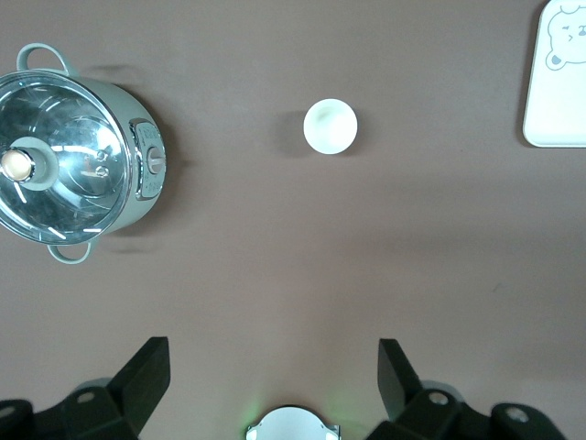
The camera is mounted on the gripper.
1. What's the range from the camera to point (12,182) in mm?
around 521 mm
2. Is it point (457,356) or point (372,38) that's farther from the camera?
point (457,356)
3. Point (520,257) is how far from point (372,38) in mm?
around 450 mm
